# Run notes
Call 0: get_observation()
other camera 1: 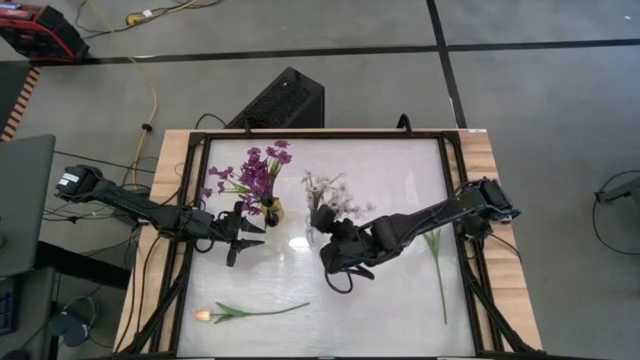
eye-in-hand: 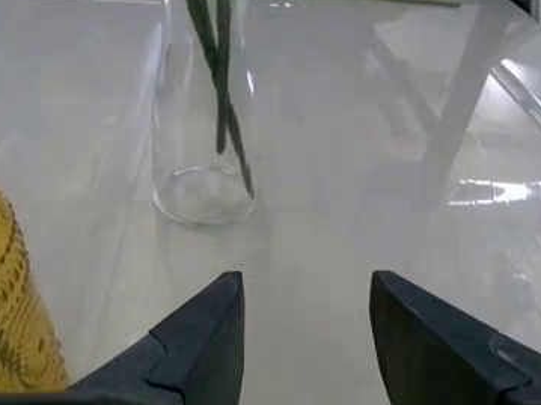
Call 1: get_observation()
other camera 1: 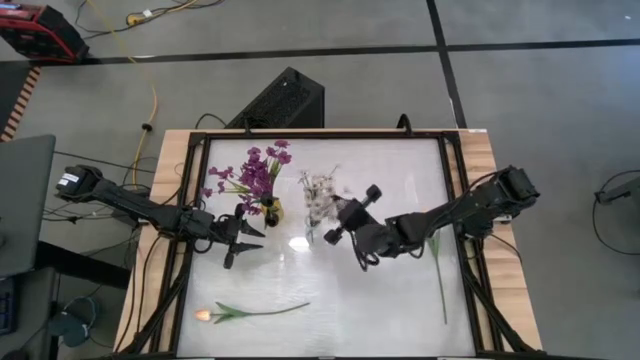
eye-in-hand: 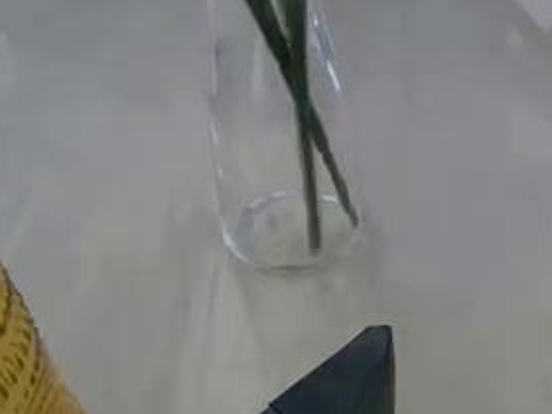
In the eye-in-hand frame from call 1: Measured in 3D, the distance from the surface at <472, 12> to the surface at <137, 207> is 28 centimetres.
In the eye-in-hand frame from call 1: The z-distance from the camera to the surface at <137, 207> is 31 centimetres.
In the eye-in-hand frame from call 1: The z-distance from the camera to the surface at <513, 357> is 21 centimetres.
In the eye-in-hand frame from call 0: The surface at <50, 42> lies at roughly 43 centimetres from the camera.
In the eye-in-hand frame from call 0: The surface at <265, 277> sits 24 centimetres from the camera.
